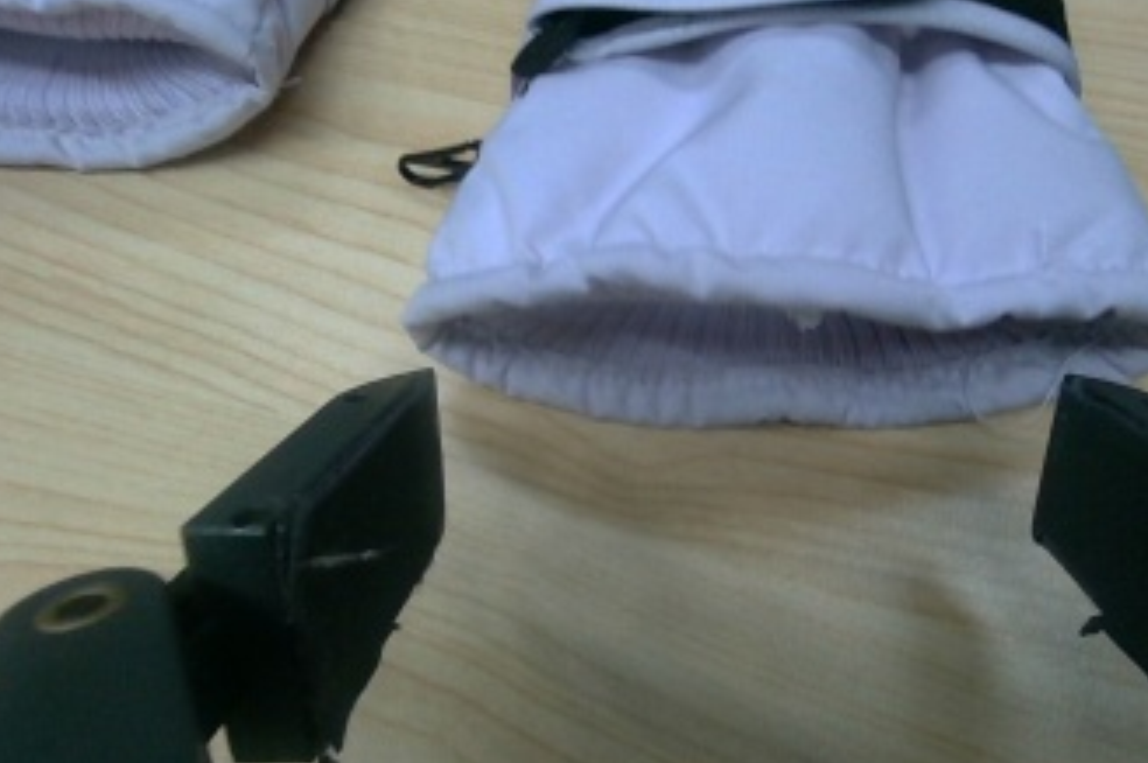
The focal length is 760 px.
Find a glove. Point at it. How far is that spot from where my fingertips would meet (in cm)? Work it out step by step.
Where the fingertips would meet: pixel (723, 425), depth ≈ 11.2 cm
Glove: pixel (796, 222), depth ≈ 10.1 cm
Ahead = object depth - fingertip depth = 10.1 - 11.2 = -1.1 cm
Right of the fingertips ≈ 0.9 cm
Down from the fingertips ≈ -2.8 cm
Distance = √(ahead² + right² + down²) = √((-1.1)² + 0.9² + (-2.8)²) = 3.1 cm
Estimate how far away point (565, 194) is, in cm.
11.2
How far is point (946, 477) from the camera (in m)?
0.123
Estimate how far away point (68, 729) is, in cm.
4.7
